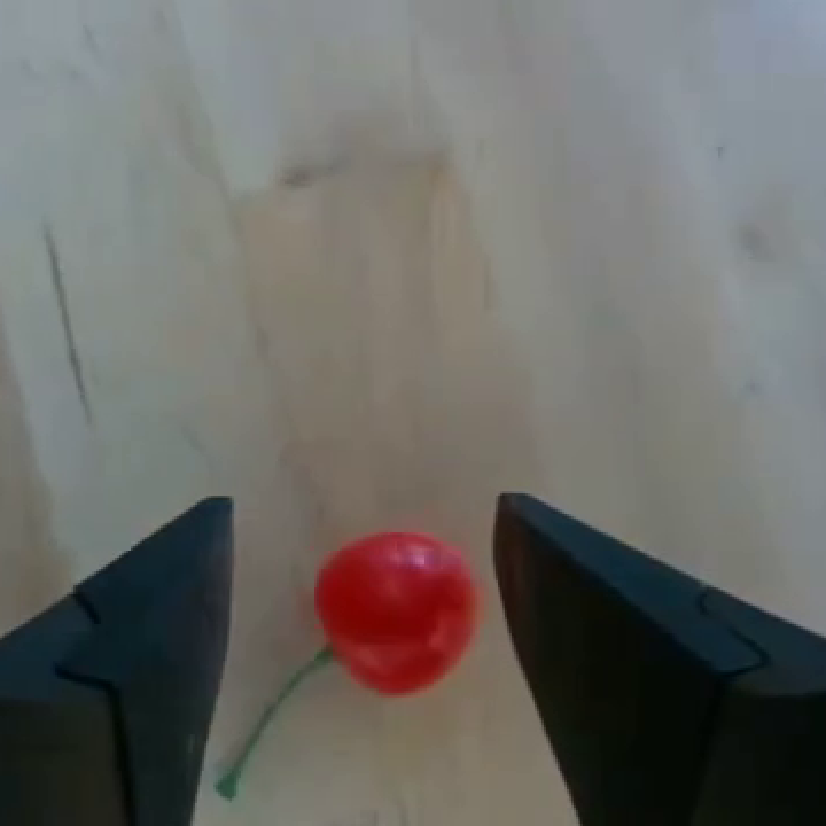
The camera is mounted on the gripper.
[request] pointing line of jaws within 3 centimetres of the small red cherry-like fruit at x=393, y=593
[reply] Yes.
